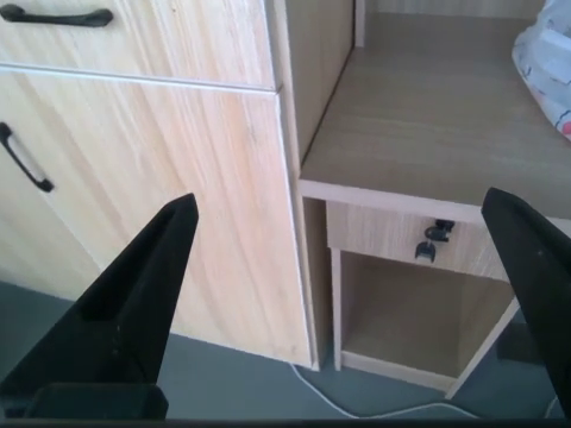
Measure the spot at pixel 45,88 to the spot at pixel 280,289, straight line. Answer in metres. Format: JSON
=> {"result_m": 0.438}
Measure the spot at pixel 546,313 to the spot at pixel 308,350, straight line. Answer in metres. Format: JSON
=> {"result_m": 0.792}
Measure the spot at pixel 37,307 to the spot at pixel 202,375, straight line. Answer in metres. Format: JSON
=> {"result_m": 0.594}
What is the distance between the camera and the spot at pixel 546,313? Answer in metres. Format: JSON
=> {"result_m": 0.094}
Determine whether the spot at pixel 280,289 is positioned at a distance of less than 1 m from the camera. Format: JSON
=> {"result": true}
